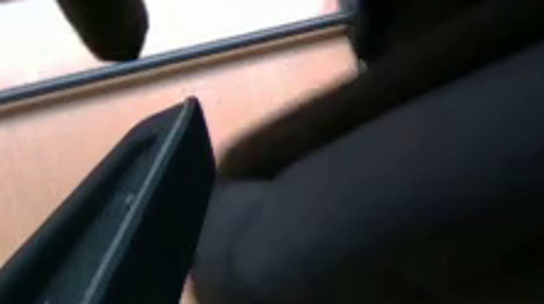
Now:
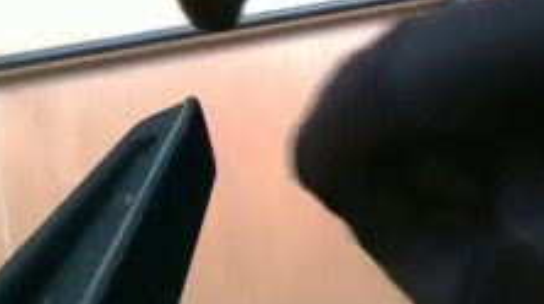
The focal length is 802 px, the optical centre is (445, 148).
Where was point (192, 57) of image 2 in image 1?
[95, 102]
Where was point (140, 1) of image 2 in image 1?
[37, 49]
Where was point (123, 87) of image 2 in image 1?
[27, 137]
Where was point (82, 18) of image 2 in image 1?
out of view
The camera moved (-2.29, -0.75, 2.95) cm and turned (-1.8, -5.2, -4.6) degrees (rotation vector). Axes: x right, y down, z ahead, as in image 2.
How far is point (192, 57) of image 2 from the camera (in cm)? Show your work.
In image 1: (95, 102)
Lens distortion: small
With the camera's turn undone = (95, 102) rotated by (1.8, 5.2, 4.6) degrees = (183, 54)
Disparity in x = 183 - 192 = -9 px, too small to triangulate
Depth by eye ≈ 112.0 cm
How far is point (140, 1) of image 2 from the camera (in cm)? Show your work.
In image 1: (37, 49)
Lens distortion: small
With the camera's turn undone = (37, 49) rotated by (1.8, 5.2, 4.6) degrees = (133, -1)
Disparity in x = 133 - 140 = -7 px, too small to triangulate
Depth by eye ≈ 111.6 cm
